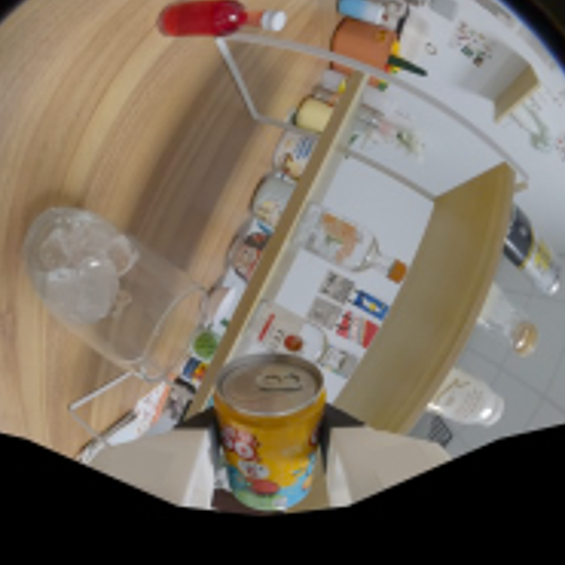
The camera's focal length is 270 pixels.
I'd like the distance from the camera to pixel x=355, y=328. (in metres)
1.993

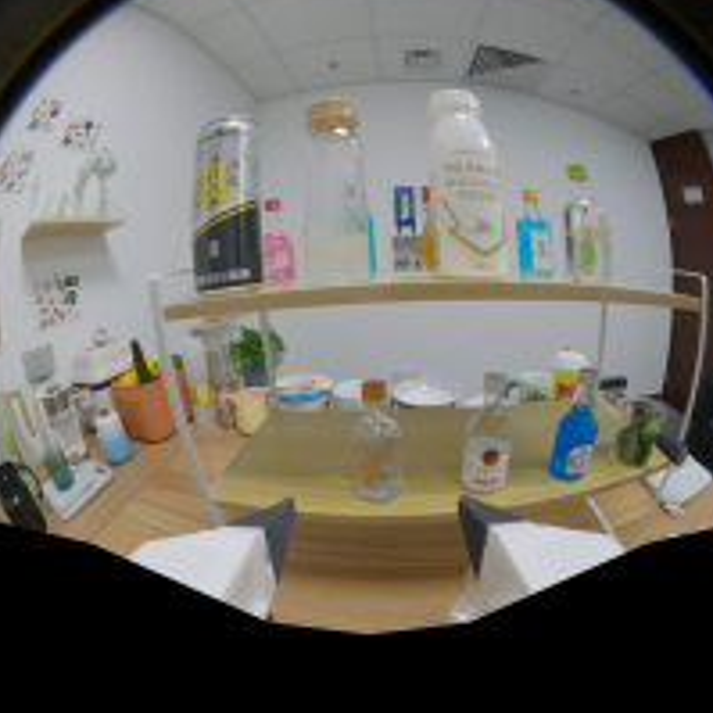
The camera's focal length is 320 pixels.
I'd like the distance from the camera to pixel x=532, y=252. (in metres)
0.264

